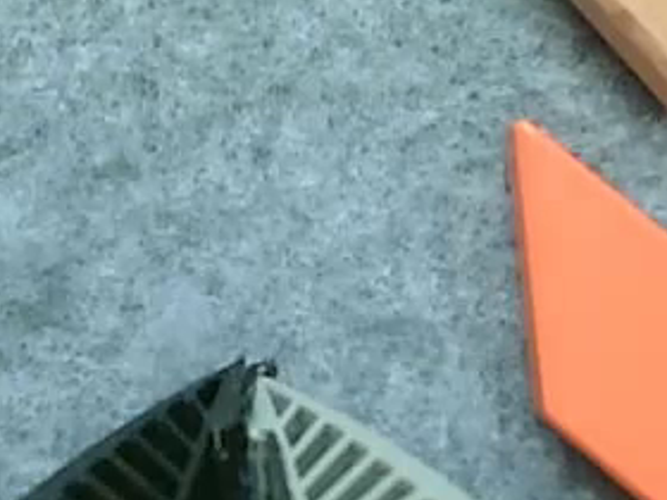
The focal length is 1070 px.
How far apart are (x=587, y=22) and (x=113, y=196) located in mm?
62

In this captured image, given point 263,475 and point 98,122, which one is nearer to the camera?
point 263,475

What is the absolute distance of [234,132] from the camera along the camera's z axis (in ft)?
0.437

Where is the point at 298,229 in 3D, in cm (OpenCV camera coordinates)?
(-0.4, -0.2, 13.2)

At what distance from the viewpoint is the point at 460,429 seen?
0.131m

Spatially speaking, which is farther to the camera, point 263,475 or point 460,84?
point 460,84

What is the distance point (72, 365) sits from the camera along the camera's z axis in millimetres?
132

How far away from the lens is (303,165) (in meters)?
0.133

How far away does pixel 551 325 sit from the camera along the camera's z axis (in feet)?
0.402

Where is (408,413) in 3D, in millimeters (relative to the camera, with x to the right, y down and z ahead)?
(9, 20, 131)

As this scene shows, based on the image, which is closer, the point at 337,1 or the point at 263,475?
the point at 263,475

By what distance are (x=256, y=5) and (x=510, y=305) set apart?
1.92 inches

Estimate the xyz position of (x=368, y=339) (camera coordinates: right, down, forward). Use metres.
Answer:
(0.004, 0.011, 0.131)

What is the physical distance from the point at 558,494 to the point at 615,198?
0.036 meters

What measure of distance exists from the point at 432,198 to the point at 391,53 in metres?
0.019

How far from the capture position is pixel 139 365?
0.132 m

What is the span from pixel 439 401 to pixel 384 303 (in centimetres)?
1.4

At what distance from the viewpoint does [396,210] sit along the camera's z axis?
132mm

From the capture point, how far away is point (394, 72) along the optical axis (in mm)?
133

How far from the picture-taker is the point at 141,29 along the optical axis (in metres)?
0.134
